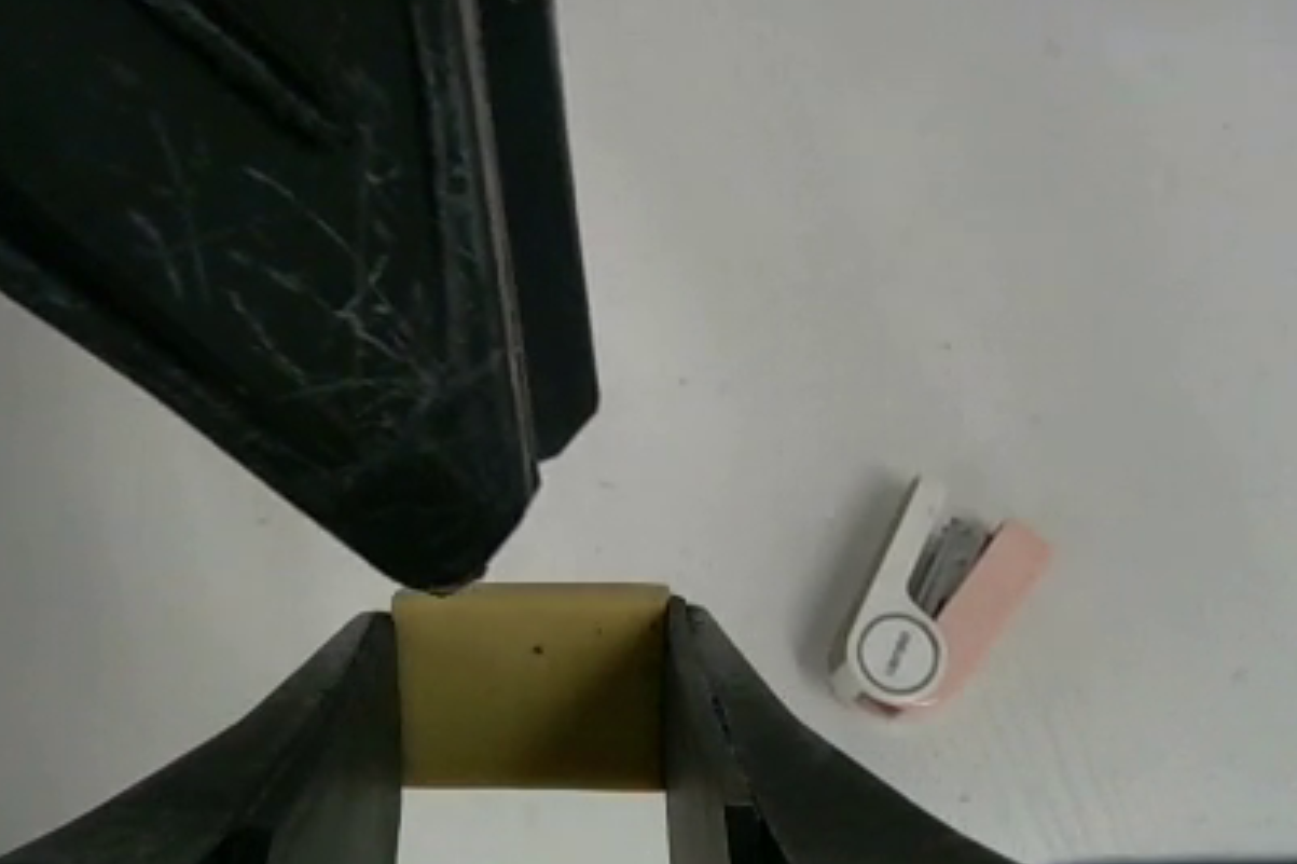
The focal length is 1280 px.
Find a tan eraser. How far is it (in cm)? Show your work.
Pixel: (532, 687)
Edges: (530, 584), (530, 787)
Apparent size = 787 − 584 = 203 px
Real size ≈ 2.4 cm
Distance = focal length × real size / apparent size = 1280 × 2.4 / 203 = 15.1 cm
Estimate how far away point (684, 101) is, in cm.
41.0
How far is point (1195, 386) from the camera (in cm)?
37.4
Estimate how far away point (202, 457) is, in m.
0.375
